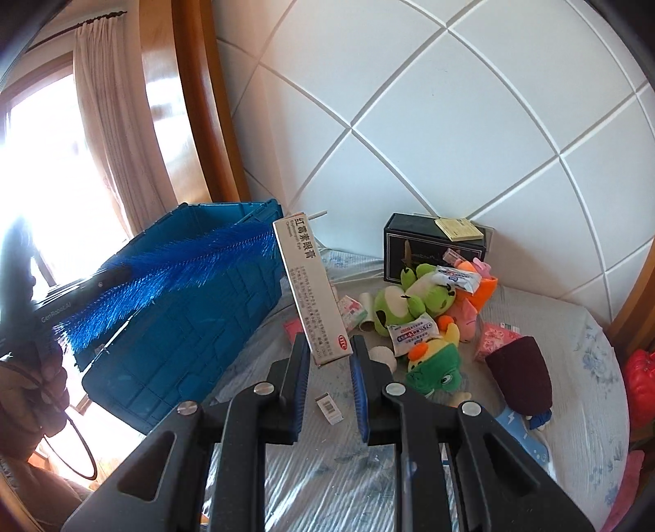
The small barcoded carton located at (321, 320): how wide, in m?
0.017 meters
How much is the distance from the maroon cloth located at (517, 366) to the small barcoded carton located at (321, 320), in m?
0.519 meters
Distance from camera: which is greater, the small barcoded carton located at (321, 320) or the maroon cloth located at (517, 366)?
The maroon cloth
